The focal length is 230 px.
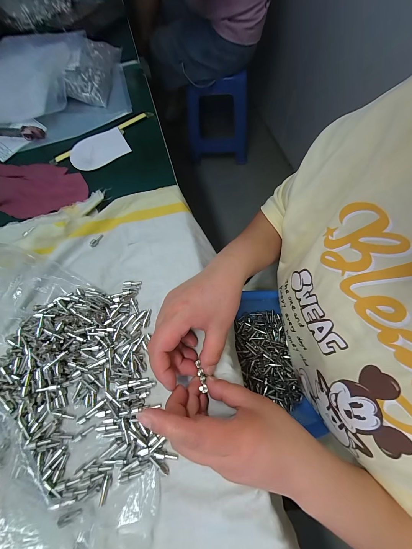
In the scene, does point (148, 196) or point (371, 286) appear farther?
point (148, 196)

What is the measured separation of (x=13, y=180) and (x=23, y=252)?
164 mm

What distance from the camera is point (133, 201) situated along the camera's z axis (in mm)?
339

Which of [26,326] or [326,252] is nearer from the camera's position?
[326,252]

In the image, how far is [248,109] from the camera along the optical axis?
124.7cm

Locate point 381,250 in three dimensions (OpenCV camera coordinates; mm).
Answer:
(145, -19, 187)

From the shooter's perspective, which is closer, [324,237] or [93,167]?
[324,237]

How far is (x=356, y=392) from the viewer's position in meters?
0.199

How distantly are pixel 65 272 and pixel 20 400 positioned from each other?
14.7 cm

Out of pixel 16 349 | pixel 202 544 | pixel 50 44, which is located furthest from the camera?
pixel 50 44

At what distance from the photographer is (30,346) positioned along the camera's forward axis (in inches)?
10.06

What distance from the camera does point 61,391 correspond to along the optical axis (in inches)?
9.63

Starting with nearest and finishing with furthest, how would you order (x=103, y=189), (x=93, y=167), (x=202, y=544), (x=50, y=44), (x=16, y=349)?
1. (x=202, y=544)
2. (x=16, y=349)
3. (x=103, y=189)
4. (x=93, y=167)
5. (x=50, y=44)

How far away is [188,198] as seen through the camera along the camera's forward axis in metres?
1.755

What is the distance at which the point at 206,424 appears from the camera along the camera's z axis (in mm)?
166

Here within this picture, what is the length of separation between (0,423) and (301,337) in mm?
334

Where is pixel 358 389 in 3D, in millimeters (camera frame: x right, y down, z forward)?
(133, 100, 197)

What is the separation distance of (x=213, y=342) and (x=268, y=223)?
0.189m

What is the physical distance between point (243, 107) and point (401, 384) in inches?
56.63

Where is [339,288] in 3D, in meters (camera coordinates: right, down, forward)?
(0.124, 0.013, 0.212)

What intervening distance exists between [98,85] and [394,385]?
63.0 centimetres

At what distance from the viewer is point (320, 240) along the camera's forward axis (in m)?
0.232

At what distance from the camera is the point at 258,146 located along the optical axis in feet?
4.934
